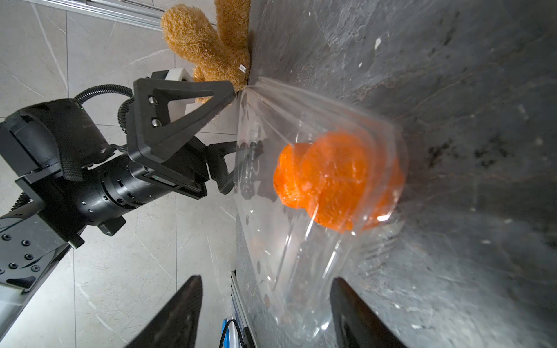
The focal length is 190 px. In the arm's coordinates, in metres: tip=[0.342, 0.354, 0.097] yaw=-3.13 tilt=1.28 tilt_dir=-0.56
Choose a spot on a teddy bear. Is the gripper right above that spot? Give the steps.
Teddy bear: pixel (208, 39)
Going straight down, the gripper lands at: (392, 265)
Error right in the image ≈ -0.227 m
Error up in the image ≈ 0.277 m
Image right, in the arm's axes = (cos(yaw), sin(yaw)) = (cos(-3.13), sin(-3.13)) = (-1.000, -0.012)
Image up, in the arm's axes = (-sin(yaw), cos(yaw)) = (0.012, -1.000)
Move = error right × image right + error up × image up = -0.227 × (-1.000, -0.012) + 0.277 × (0.012, -1.000) = (0.230, -0.274) m
Target = tip + move = (0.342, 0.354) + (0.230, -0.274) = (0.572, 0.080) m
Distance to move = √(0.230² + (-0.274)²) = 0.358 m
Lined up (within 0.02 m)? 0.358 ≥ 0.02, so no
